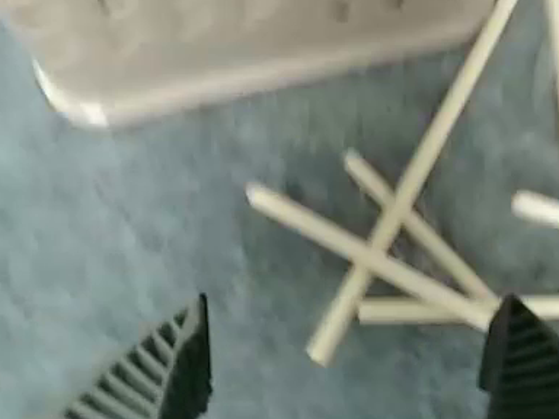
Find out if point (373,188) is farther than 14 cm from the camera yes
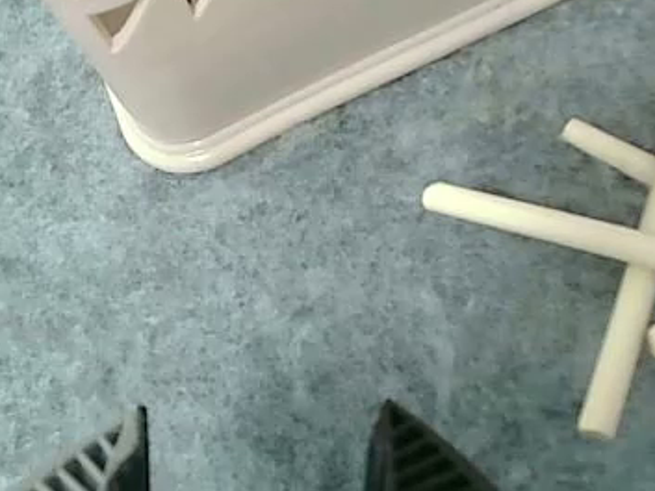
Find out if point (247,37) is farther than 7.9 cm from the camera yes
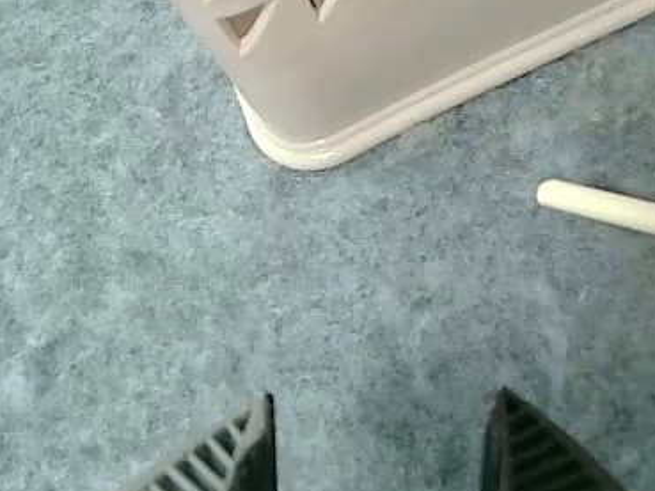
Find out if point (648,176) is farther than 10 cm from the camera yes
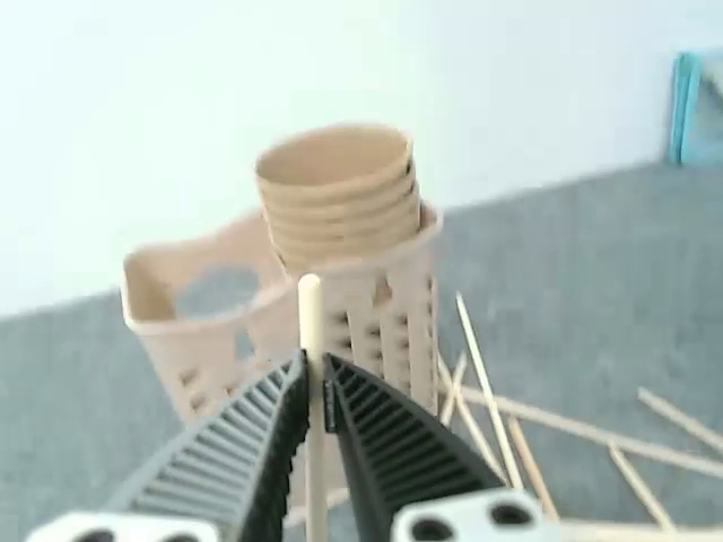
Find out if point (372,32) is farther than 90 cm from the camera no
